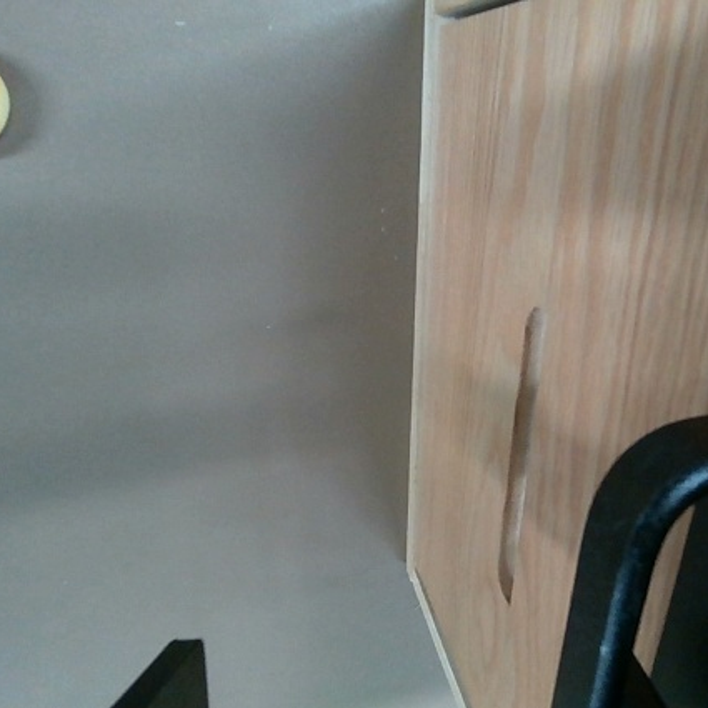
gripper-frame vertical shift to the handle located at (633, 532) (cm; use signs: + is up): 4.0
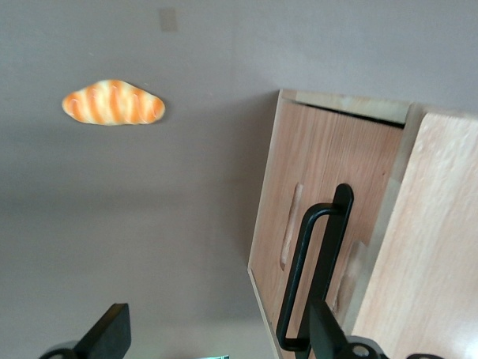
gripper-frame vertical shift to the roll (cm; positive means up): 13.3
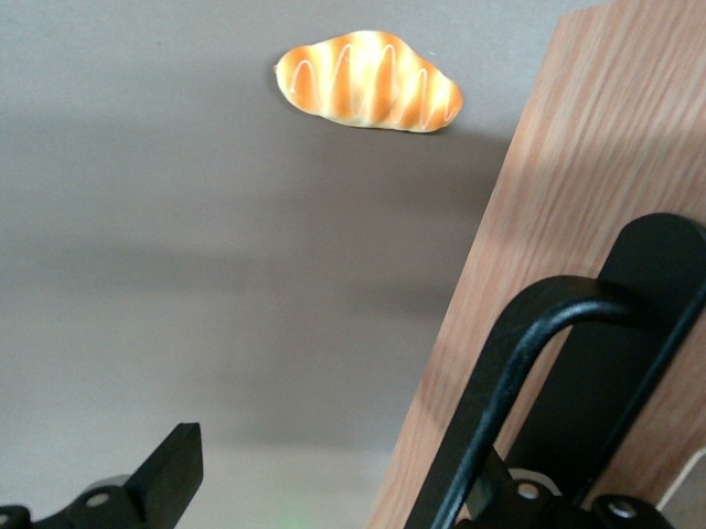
gripper-frame vertical shift to the handle bar located at (520, 364) (cm; use signs: + is up): 3.9
